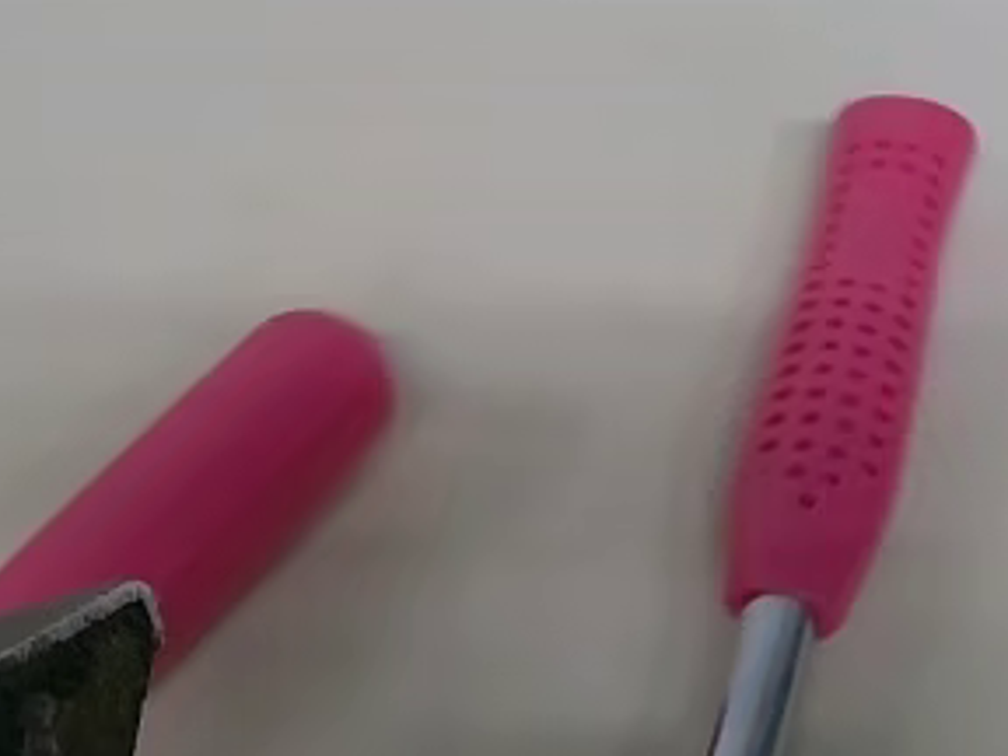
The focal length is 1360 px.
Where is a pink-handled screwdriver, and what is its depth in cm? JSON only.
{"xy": [197, 495], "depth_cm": 16.2}
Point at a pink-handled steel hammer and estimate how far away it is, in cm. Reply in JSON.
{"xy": [803, 460], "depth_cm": 17.5}
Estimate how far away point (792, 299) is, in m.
0.195
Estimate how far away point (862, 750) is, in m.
0.156
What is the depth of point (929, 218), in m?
0.203
